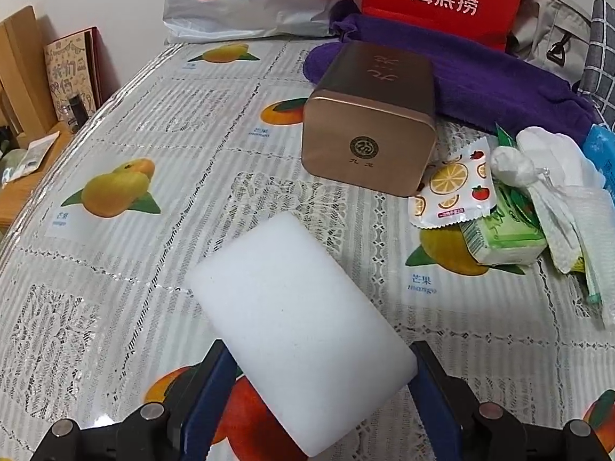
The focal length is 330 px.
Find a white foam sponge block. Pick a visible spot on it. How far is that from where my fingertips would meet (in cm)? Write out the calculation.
Where the fingertips would meet: pixel (320, 348), depth ≈ 13.1 cm
White foam sponge block: pixel (321, 357), depth ≈ 10.0 cm
Ahead = object depth - fingertip depth = 10.0 - 13.1 = -3.1 cm
Right of the fingertips ≈ 0.0 cm
Down from the fingertips ≈ -0.5 cm
Total distance = √(ahead² + right² + down²) = √((-3.1)² + 0.0² + (-0.5)²) = 3.1 cm
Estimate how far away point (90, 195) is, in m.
0.202
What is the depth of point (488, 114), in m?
0.262
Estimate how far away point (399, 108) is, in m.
0.173
